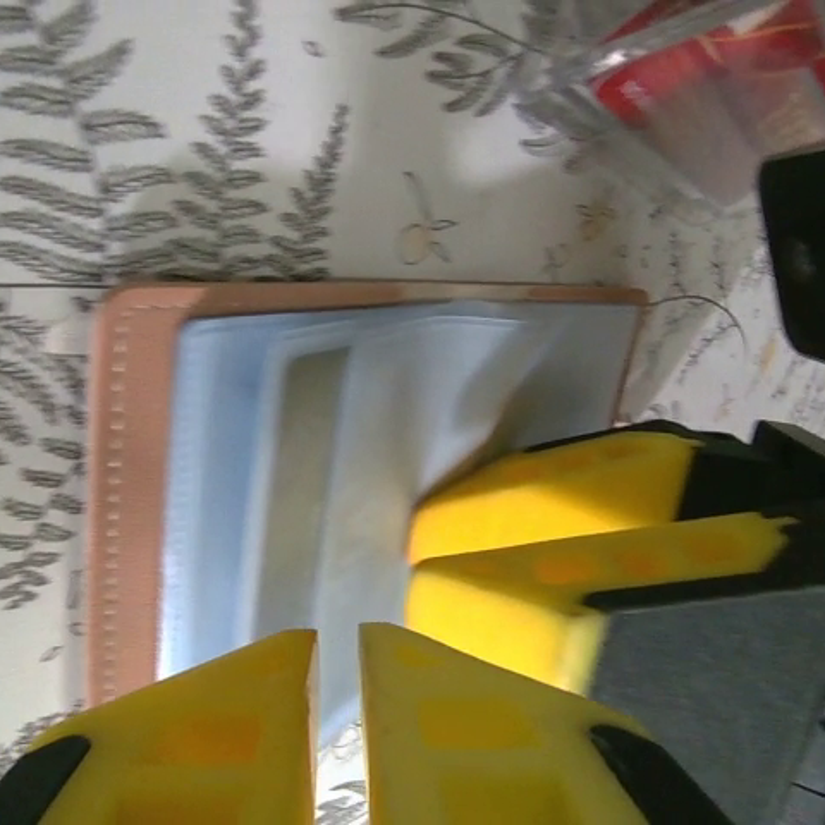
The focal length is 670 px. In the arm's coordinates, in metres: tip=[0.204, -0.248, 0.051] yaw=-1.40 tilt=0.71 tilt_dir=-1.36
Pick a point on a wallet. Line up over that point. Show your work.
Wallet: pixel (277, 421)
Where the gripper would land: (223, 561)
Error right in the image ≈ 0.013 m
Error up in the image ≈ 0.022 m
Image right, in the arm's axes = (cos(yaw), sin(yaw)) = (cos(-1.40), sin(-1.40)) = (0.170, -0.985)
Image up, in the arm's axes = (-sin(yaw), cos(yaw)) = (0.985, 0.170)
Move = error right × image right + error up × image up = 0.013 × (0.170, -0.985) + 0.022 × (0.985, 0.170) = (0.024, -0.009) m
Goal = tip + move = (0.204, -0.248) + (0.024, -0.009) = (0.228, -0.257) m
Length of the move = √(0.024² + (-0.009)²) = 0.026 m
Lined up before the move (within 0.02 m)? 0.026 ≥ 0.02, so no
